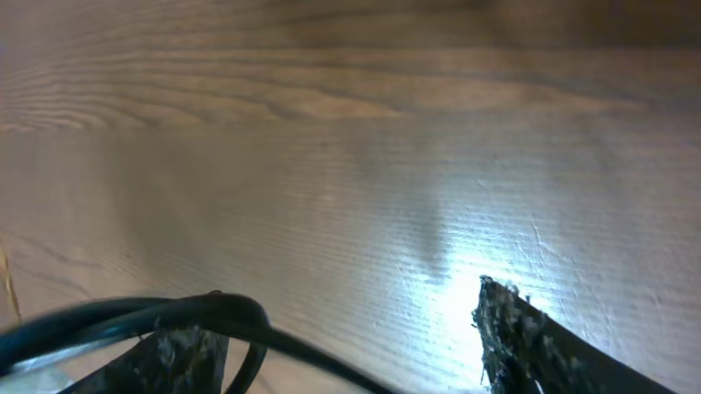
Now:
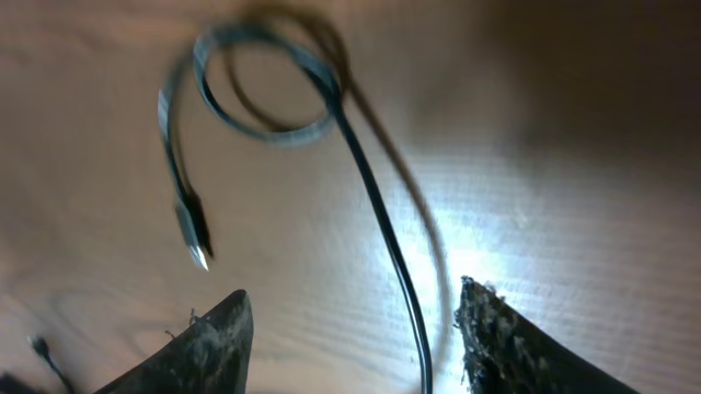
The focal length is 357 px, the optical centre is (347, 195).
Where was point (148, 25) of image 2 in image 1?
[347, 118]
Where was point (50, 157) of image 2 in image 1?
[217, 206]
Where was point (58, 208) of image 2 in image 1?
[212, 249]
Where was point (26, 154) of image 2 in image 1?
[193, 202]
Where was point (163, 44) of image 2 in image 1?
[358, 133]
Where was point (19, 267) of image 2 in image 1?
[154, 293]
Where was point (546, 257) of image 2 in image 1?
out of view
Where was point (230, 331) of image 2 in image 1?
on the gripper
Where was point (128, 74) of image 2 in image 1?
[317, 152]
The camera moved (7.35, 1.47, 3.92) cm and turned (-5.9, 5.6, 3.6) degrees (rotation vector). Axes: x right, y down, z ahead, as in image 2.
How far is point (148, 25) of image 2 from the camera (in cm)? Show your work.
Same point in image 1: (347, 118)
Lens distortion: small
With the camera's turn undone = (347, 118) rotated by (5.9, -5.6, -3.6) degrees = (305, 79)
Shift in x = 305 − 148 = 157 px
Pixels from centre = 305 − 347 = -42 px
Depth = (focal length × move right − pixels from centre × move ahead) ÷ shift = (357 × 7.35 − (-42) × 3.92) ÷ 157 = (2623.95 − (-164.64)) ÷ 157 = 2788.59 ÷ 157 = 17.8 cm
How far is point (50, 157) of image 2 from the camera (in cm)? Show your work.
Same point in image 1: (217, 206)
Lens distortion: small
With the camera's turn undone = (217, 206) rotated by (5.9, -5.6, -3.6) degrees = (176, 179)
Shift in x = 176 − 50 = 126 px
Pixels from centre = 176 − 347 = -171 px
Depth = (focal length × move right − pixels from centre × move ahead) ÷ shift = (357 × 7.35 − (-171) × 3.92) ÷ 126 = (2623.95 − (-670.32)) ÷ 126 = 3294.27 ÷ 126 = 26.1 cm
